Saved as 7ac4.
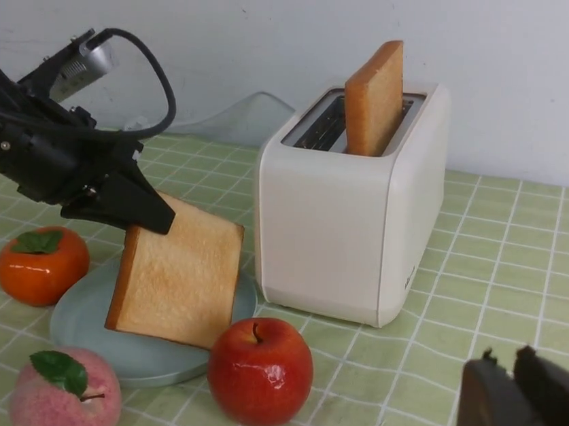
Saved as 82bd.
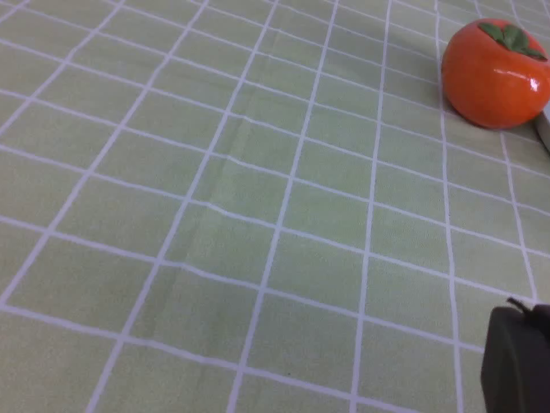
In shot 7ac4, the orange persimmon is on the left.
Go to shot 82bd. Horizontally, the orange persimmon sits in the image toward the right.
